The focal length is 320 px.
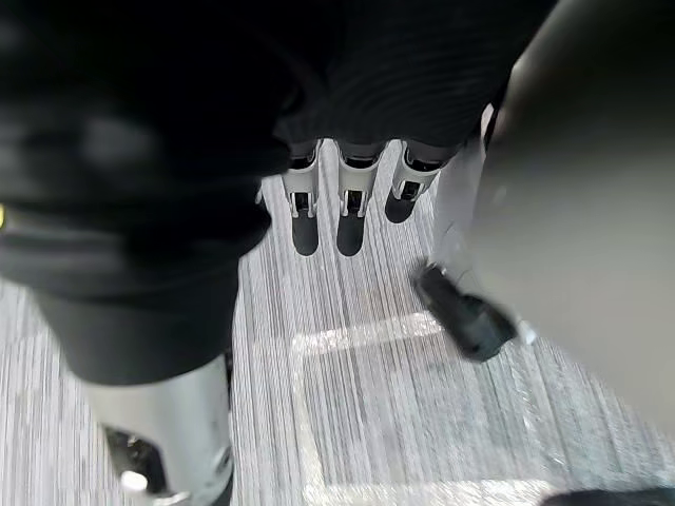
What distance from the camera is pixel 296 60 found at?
0.051 metres

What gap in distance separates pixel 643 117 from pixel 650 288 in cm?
5.2

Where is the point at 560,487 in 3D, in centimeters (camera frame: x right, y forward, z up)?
(32.3, 44.1, -30.8)

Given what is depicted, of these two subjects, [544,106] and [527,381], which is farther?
[527,381]

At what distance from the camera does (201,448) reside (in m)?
0.067

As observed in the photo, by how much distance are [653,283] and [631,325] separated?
0.068ft

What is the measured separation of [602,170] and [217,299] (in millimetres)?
115

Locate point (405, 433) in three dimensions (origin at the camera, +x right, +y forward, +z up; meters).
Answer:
(0.128, 0.535, -0.279)

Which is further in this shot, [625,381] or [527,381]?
[527,381]

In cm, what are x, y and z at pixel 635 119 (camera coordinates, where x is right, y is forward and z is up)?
(8.3, 8.5, 4.0)

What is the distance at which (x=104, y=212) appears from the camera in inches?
1.78

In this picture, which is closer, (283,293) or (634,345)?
(634,345)

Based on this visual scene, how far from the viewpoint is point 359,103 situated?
2.62 inches

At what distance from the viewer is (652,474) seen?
0.403m

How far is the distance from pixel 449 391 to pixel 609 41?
525 millimetres

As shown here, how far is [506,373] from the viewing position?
1.617 feet

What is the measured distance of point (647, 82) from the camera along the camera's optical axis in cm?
8.0

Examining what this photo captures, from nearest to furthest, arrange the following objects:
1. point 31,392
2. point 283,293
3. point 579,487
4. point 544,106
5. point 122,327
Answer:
point 122,327 < point 544,106 < point 579,487 < point 283,293 < point 31,392

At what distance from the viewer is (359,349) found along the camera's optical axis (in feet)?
1.945

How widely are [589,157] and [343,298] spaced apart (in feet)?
1.764

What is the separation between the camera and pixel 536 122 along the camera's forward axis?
0.346 ft

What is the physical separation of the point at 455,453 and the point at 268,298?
0.440m

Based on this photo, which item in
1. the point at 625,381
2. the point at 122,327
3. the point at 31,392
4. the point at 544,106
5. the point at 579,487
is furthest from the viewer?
the point at 31,392
